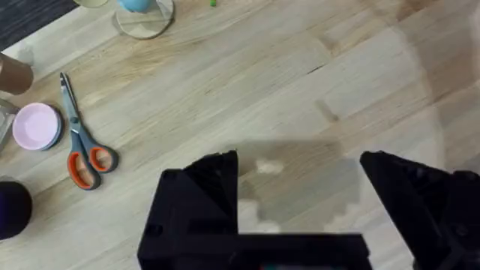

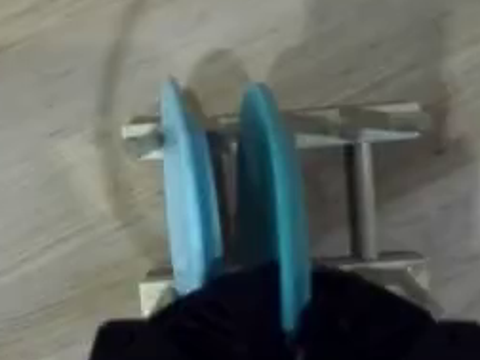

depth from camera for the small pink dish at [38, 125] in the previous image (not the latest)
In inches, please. 18.2 inches
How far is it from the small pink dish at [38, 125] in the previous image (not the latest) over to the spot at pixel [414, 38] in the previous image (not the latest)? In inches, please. 24.8 inches
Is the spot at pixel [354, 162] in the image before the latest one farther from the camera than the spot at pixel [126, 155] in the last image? yes
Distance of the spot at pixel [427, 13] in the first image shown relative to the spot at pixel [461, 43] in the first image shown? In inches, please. 2.7 inches
